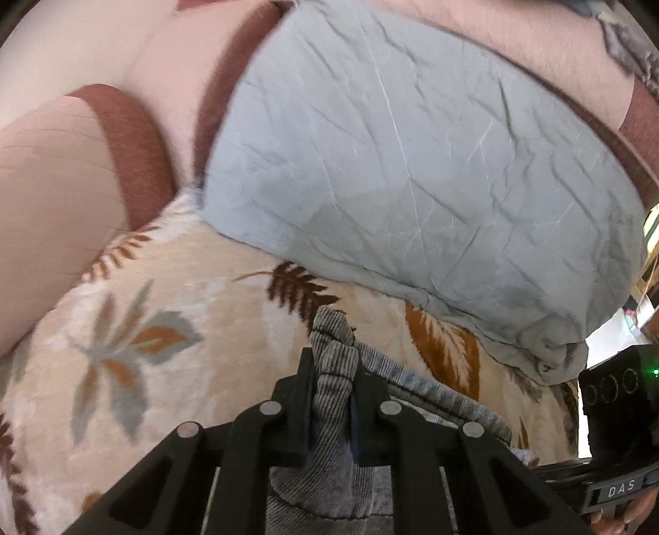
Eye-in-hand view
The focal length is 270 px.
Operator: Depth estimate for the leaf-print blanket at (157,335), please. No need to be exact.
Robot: ~21cm.
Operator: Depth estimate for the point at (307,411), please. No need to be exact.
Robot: ~8cm.
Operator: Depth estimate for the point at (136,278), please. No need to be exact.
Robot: ~25cm.
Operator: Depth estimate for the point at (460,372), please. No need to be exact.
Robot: ~25cm.
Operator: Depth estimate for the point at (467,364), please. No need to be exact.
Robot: ~26cm.
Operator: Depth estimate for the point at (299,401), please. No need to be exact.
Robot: ~8cm.
